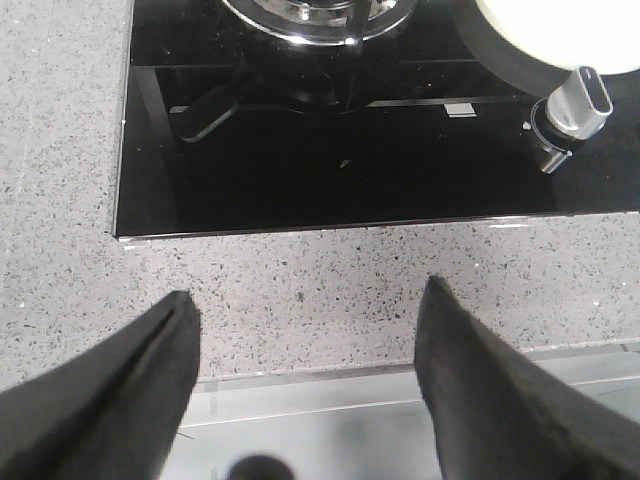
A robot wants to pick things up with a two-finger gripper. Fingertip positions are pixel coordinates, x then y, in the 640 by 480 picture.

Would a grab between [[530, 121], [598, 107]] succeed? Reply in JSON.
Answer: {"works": true}

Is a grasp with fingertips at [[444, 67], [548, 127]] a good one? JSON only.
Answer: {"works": false, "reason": "finger_hits_object"}

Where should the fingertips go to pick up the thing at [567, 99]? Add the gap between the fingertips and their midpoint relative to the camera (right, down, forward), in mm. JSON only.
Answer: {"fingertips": [[513, 90], [623, 151]], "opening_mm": 87, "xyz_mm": [179, -71, 358]}

